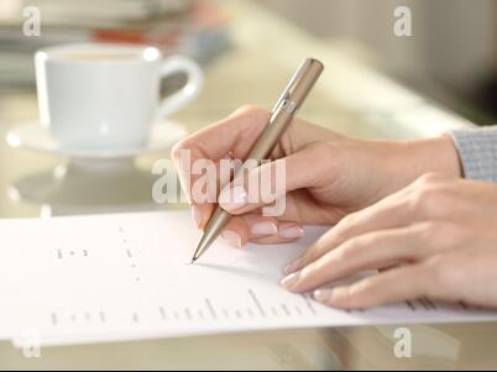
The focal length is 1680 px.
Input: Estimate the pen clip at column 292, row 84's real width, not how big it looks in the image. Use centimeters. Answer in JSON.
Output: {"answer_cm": 0.5}
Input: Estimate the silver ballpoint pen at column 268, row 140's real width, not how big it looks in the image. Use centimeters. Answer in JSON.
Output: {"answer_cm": 1.0}
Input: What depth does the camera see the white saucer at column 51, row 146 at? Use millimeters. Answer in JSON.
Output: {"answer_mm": 1177}
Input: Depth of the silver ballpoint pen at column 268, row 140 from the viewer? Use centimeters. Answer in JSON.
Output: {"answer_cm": 99.3}
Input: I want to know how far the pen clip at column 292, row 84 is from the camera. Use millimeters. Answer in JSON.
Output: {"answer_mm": 1004}
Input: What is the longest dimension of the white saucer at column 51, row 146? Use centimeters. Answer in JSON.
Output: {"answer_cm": 12.9}
